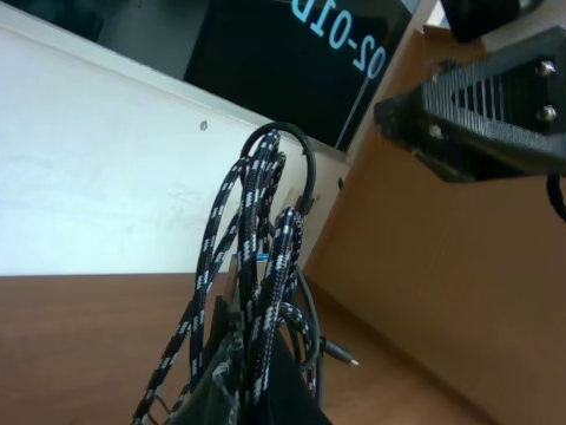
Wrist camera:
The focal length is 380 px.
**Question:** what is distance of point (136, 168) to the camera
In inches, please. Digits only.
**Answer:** 26.3

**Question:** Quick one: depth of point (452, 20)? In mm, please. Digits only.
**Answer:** 240

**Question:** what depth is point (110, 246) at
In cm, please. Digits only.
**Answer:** 70.4

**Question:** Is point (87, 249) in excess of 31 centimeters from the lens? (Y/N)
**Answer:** Y.

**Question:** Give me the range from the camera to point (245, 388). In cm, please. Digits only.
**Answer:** 6.5

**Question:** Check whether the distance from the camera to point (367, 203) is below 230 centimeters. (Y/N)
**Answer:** Y.

